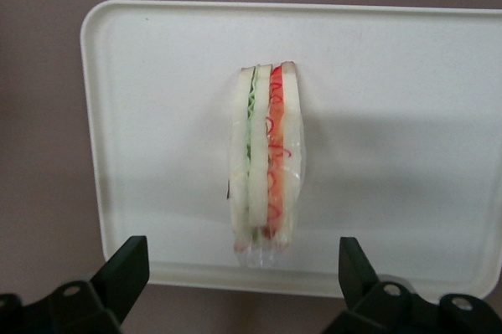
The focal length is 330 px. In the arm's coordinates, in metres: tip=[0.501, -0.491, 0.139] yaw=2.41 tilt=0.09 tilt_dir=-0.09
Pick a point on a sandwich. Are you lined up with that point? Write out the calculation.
Sandwich: at (266, 158)
Spot straight below the gripper: (254, 209)
Error right in the image ≈ 0.006 m
Error up in the image ≈ 0.027 m
Image right, in the arm's axes = (cos(yaw), sin(yaw)) = (cos(2.41), sin(2.41)) = (-0.744, 0.668)
Image up, in the arm's axes = (-sin(yaw), cos(yaw)) = (-0.668, -0.744)
Move = error right * image right + error up * image up = 0.006 * (-0.744, 0.668) + 0.027 * (-0.668, -0.744) = (-0.022, -0.016) m
Target = tip + move = (0.501, -0.491) + (-0.022, -0.016) = (0.479, -0.507) m
Distance to move = sqrt((-0.022)^2 + (-0.016)^2) = 0.027 m
Lined up (within 0.02 m)? 0.027 >= 0.02, so no
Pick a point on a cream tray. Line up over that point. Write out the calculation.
Cream tray: at (402, 100)
Spot straight below the gripper: (254, 209)
Error right in the image ≈ 0.116 m
Error up in the image ≈ 0.056 m
Image right, in the arm's axes = (cos(yaw), sin(yaw)) = (cos(2.41), sin(2.41)) = (-0.744, 0.668)
Image up, in the arm's axes = (-sin(yaw), cos(yaw)) = (-0.668, -0.744)
Move = error right * image right + error up * image up = 0.116 * (-0.744, 0.668) + 0.056 * (-0.668, -0.744) = (-0.124, 0.036) m
Target = tip + move = (0.501, -0.491) + (-0.124, 0.036) = (0.377, -0.455) m
Distance to move = sqrt((-0.124)^2 + 0.036^2) = 0.129 m
Lined up to begin with (within 0.02 m)? 0.129 >= 0.02, so no
